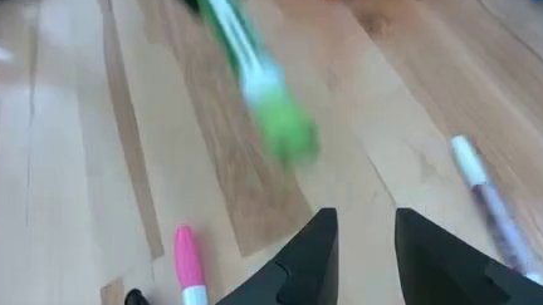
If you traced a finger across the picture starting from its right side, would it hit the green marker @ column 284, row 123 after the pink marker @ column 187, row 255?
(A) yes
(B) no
B
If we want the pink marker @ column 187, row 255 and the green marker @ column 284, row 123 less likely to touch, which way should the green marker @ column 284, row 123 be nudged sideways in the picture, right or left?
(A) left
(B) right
B
